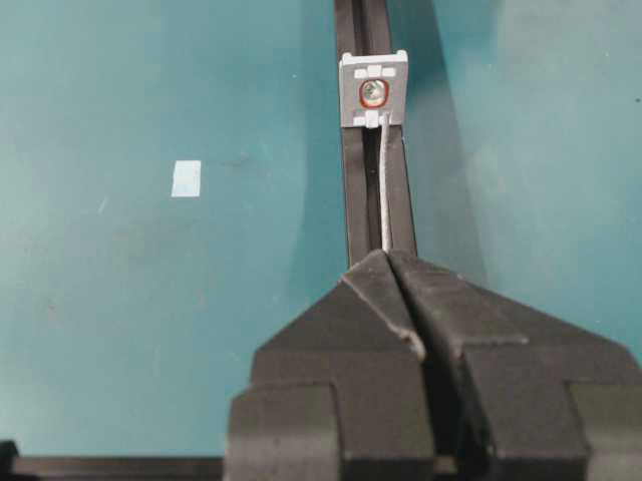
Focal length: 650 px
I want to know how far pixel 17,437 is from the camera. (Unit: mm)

197 millimetres from the camera.

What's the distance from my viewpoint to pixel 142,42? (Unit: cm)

Around 29.4 centimetres.

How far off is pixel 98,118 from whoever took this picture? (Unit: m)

Close to 0.269 metres.

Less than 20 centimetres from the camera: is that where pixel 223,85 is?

No.

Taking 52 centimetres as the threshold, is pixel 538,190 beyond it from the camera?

No.

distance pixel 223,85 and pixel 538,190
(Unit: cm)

Straight line: 13.5 centimetres.

